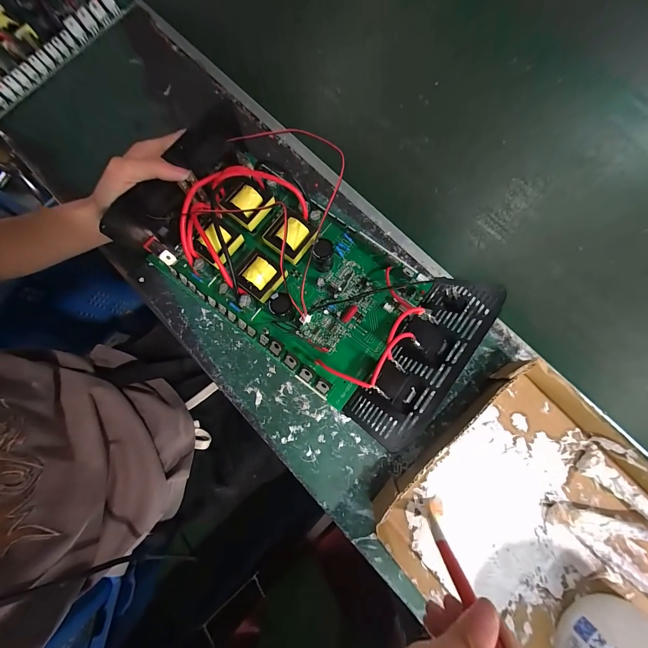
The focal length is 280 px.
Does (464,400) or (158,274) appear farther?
(158,274)

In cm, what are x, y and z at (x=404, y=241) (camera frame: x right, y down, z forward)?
(10.0, -10.2, 35.2)

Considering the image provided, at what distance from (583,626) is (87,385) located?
1.898 ft

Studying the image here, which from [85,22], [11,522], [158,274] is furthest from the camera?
[85,22]

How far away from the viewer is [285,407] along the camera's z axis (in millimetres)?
314

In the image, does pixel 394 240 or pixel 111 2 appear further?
pixel 111 2

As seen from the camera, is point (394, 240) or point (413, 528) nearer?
point (413, 528)

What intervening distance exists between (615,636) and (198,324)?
47.8 cm

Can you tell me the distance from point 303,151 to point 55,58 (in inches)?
14.47

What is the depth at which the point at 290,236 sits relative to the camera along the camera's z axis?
306 millimetres

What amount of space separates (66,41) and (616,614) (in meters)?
0.913

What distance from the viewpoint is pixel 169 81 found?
0.404m

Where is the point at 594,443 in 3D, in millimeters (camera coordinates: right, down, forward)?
(283, 125, 297)

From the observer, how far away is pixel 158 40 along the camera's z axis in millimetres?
408

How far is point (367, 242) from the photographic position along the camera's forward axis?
33.9 cm

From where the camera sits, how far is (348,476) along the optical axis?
29.9 cm

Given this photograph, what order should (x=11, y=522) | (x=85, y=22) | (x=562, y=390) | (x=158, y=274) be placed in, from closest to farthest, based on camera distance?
(x=11, y=522), (x=562, y=390), (x=158, y=274), (x=85, y=22)

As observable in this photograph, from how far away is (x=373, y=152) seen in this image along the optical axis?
477mm

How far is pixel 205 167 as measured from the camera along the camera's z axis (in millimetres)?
308

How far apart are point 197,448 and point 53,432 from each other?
0.176m

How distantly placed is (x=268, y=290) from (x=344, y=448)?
7.41 inches

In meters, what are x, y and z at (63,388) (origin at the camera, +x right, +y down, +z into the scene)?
(-0.323, 0.080, 0.351)

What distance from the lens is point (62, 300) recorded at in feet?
1.955
